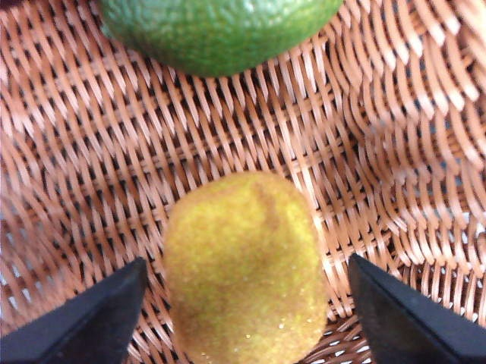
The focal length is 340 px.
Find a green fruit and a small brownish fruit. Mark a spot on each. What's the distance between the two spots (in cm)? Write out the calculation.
Green fruit: pixel (216, 29), depth ≈ 10.1 cm
Small brownish fruit: pixel (247, 269), depth ≈ 10.0 cm
Offset across the image ≈ 7.0 cm
Depth offset = 10.1 − 10.0 = 0.1 cm
Straight-line distance = √(offset across the image² + depth offset²) = √(7.0² + 0.1²) = 7.0 cm
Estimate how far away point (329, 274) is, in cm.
15.5
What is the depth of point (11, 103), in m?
0.14
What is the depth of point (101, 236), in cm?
14.8
